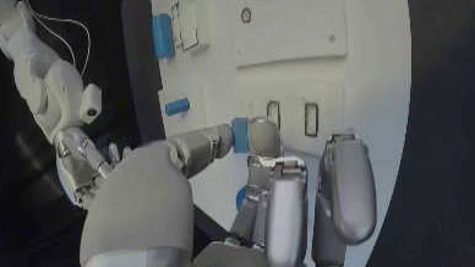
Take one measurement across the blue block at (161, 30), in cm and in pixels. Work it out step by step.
Physical span ≈ 6.1 cm
Edges: (160, 15), (165, 58)
Apparent span = √((165 - 160)² + (58 - 15)²) = 43 px
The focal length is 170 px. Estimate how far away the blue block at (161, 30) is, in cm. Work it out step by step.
Depth = focal length × physical span / apparent span = 170 × 6.1 / 43 = 24.1 cm
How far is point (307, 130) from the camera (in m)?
0.14
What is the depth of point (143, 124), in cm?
53.2
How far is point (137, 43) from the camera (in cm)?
41.0
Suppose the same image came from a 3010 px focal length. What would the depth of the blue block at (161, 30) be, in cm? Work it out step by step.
Depth = focal length × physical span / apparent span = 3010 × 6.1 / 43 = 427.0 cm
